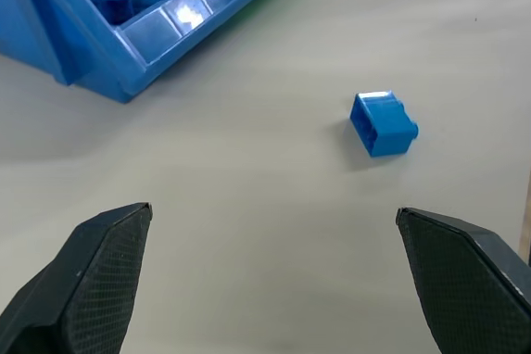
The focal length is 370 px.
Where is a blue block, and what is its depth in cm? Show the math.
Position in the image: (383, 123)
Edges: (366, 93), (401, 154)
Span in the image = √((401 - 366)² + (154 - 93)²) = 70 px
Physical span ≈ 3.6 cm
Distance = focal length × physical span / span in the image = 370 × 3.6 / 70 = 19.0 cm
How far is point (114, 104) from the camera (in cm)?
20.5
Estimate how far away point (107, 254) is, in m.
0.071
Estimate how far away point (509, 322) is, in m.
0.061
